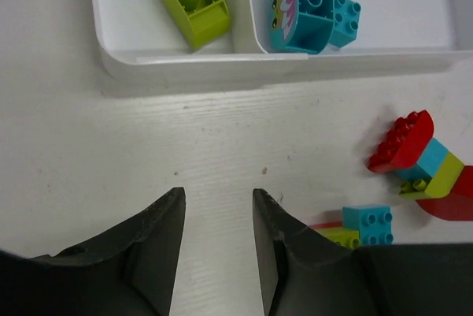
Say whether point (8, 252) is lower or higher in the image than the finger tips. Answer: lower
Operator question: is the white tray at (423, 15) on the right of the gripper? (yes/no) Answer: yes
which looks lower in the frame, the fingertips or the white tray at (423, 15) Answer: the fingertips
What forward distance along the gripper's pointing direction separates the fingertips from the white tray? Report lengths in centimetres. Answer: about 23.0 centimeters
